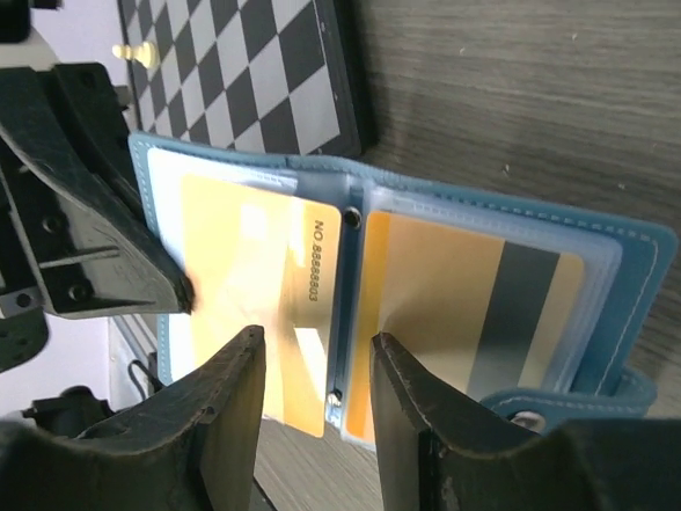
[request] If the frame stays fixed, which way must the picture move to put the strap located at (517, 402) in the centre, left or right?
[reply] Left.
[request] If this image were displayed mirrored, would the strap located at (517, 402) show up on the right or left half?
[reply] Left.
